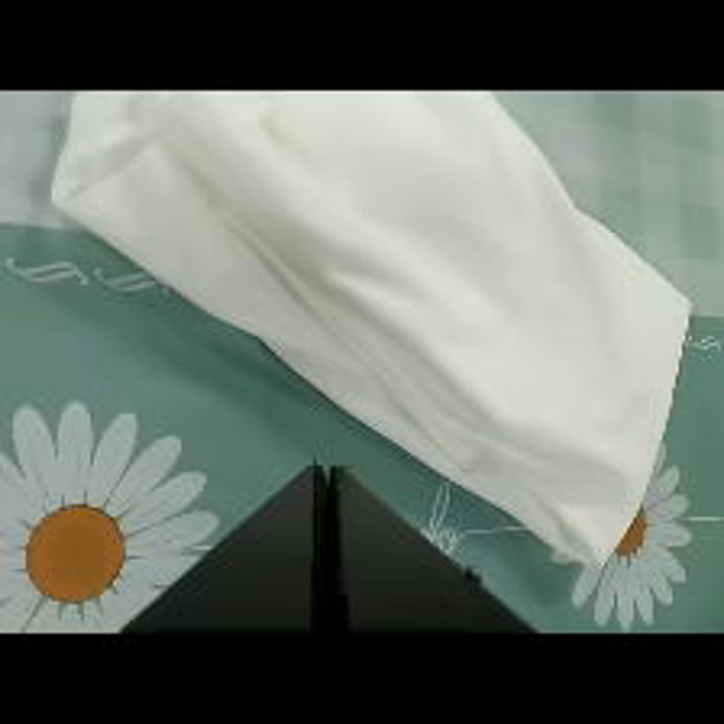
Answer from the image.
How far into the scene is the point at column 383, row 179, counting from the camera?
38.1 centimeters
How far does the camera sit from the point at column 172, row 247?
34.3 centimeters
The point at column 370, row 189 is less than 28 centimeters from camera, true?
no
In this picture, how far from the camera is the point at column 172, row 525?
32.7 centimeters
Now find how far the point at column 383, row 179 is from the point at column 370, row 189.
0.9 centimeters
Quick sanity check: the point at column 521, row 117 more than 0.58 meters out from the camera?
no
